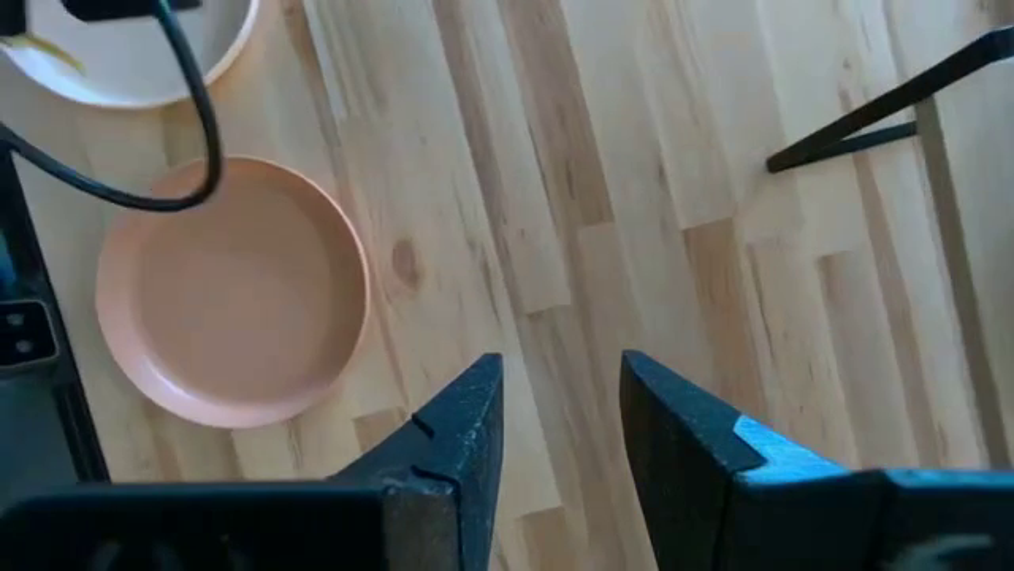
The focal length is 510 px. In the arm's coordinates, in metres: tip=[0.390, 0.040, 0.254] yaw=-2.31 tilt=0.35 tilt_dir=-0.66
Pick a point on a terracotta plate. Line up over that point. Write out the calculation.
Terracotta plate: pixel (233, 294)
Going straight down, the gripper lands at: (542, 308)
Gap right in the image ≈ -0.221 m
Gap up in the image ≈ 0.010 m
Image right, in the arm's axes = (cos(yaw), sin(yaw)) = (cos(-2.31), sin(-2.31)) = (-0.674, -0.739)
Image up, in the arm's axes = (-sin(yaw), cos(yaw)) = (0.739, -0.674)
Move = gap right × image right + gap up × image up = -0.221 × (-0.674, -0.739) + 0.010 × (0.739, -0.674) = (0.156, 0.157) m
Target = tip + move = (0.390, 0.040) + (0.156, 0.157) = (0.546, 0.197) m
Distance to move = √(0.156² + 0.157²) = 0.221 m
Already lined up (within 0.02 m)? 0.221 ≥ 0.02, so no
